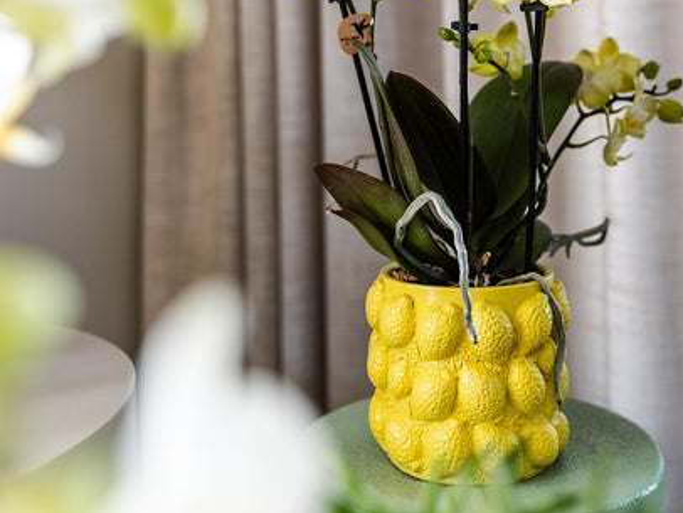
Say the depth of the plant support stake at (535,118). Reply in plain English.
Estimated at 811 mm.
Could you tell me whether the lemon textured pot at (465,379) would fit into a gap 100 mm wide?
No
What's the depth to the lemon textured pot at (465,379)? Reply in plain English.
The camera is 782 mm from the lemon textured pot at (465,379).
How wide should I open the fingers to get around the plant support stake at (535,118)? Reply in plain English.
My estimate is 6 mm.
Depth of the dark green orchid leaf at (438,145) from the viewer? Reply in plain English.
Around 840 mm.
